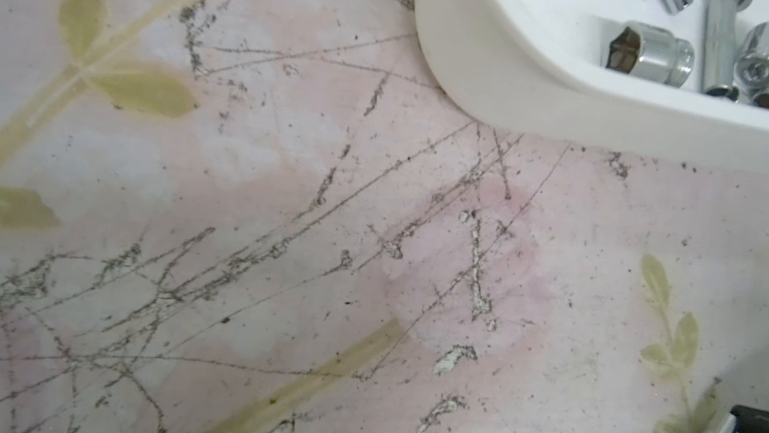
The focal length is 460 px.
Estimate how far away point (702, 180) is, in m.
0.223
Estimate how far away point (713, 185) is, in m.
0.226
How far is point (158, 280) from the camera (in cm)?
14.5
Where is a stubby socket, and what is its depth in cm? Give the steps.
Pixel: (646, 52)
Edge pixels: (611, 42), (693, 64)
Apparent span = sqrt((693 - 611)^2 + (64 - 42)^2) = 85 px
True span: about 3.4 cm
Depth = focal length * true span / apparent span = 460 * 3.4 / 85 = 18.4 cm
